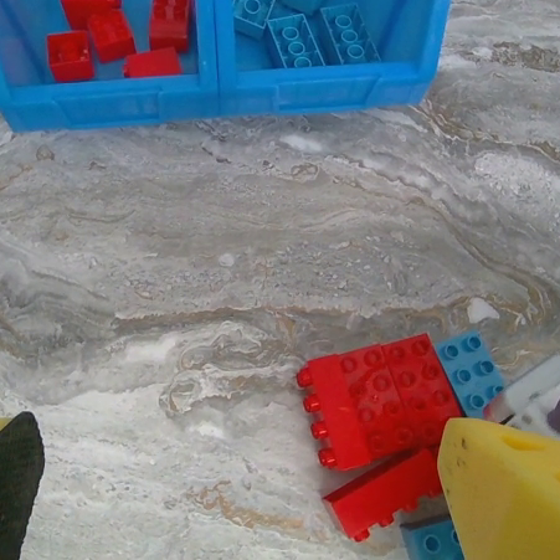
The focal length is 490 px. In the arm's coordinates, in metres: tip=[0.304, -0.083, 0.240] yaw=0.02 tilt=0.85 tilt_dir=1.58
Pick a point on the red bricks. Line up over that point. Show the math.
Red bricks: at (378, 400)
Spot straight below the gripper: (234, 463)
Gap right in the picture ≈ 0.087 m
Gap up in the picture ≈ 0.034 m
Picture right, in the arm's axes = (cos(yaw), sin(yaw)) = (cos(0.02), sin(0.02)) = (1.000, 0.020)
Picture up, in the arm's axes = (-sin(yaw), cos(yaw)) = (-0.020, 1.000)
Move = gap right · picture right + gap up · picture up = 0.087 · (1.000, 0.020) + 0.034 · (-0.020, 1.000) = (0.086, 0.036) m
Goal = tip + move = (0.304, -0.083) + (0.086, 0.036) = (0.390, -0.047) m
Distance to move = √(0.086² + 0.036²) = 0.093 m
Already lined up (within 0.02 m)? 0.093 ≥ 0.02, so no
